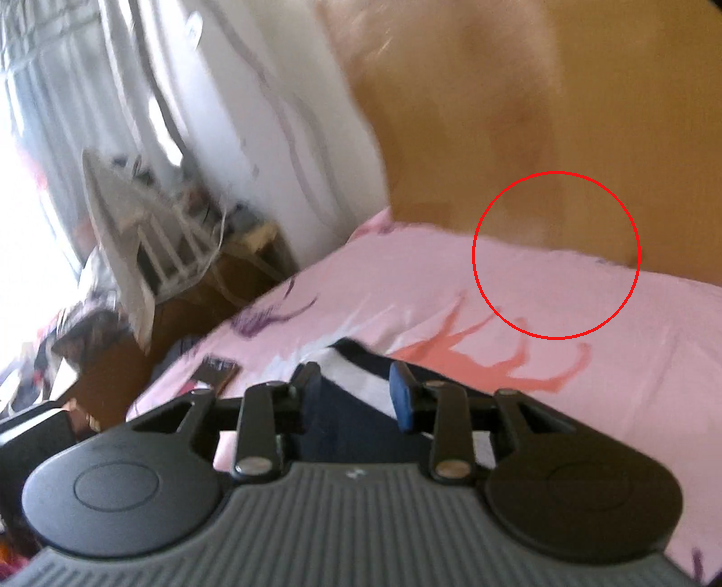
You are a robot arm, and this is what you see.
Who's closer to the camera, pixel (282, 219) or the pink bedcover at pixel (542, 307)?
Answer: The pink bedcover at pixel (542, 307).
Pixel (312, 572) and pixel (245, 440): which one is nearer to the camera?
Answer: Pixel (312, 572).
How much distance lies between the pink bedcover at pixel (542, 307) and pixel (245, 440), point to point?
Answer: 363 mm.
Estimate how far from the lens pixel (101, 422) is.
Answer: 548 mm.
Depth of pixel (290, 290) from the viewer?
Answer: 587 mm.
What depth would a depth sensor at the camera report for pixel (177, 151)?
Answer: 974 mm.
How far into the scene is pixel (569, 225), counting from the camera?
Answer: 384 mm.
